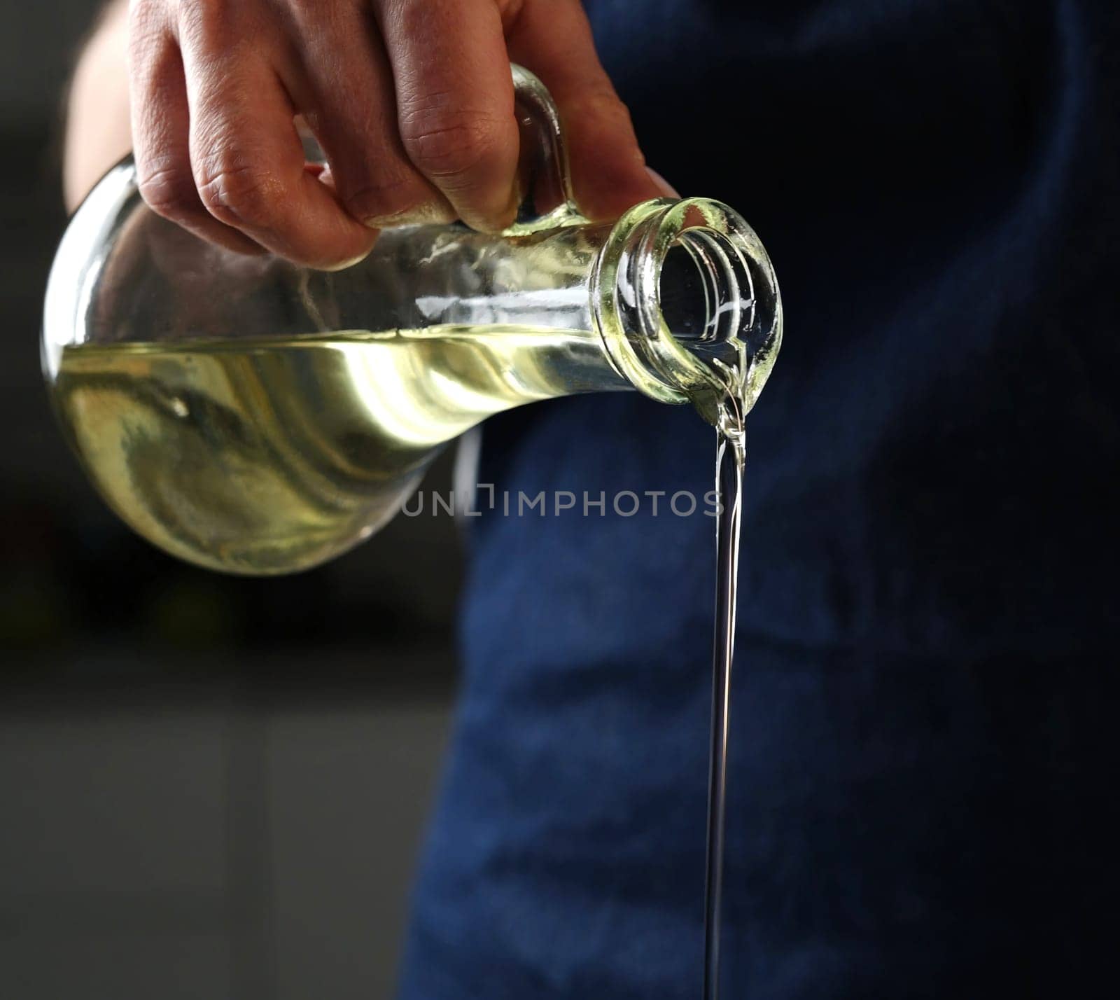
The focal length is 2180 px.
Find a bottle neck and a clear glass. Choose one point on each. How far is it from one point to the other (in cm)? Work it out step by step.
Bottle neck: pixel (687, 304), depth ≈ 39.8 cm
Clear glass: pixel (373, 353), depth ≈ 42.3 cm
Difference in the image plane ≈ 6.0 cm
Depth difference = 42.3 − 39.8 = 2.5 cm
Total distance = √(difference in the image plane² + depth difference²) = √(6.0² + 2.5²) = 6.5 cm
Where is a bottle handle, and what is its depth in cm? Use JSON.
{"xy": [541, 160], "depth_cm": 40.3}
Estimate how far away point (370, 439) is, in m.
0.441
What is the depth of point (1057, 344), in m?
0.456
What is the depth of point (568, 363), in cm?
39.5
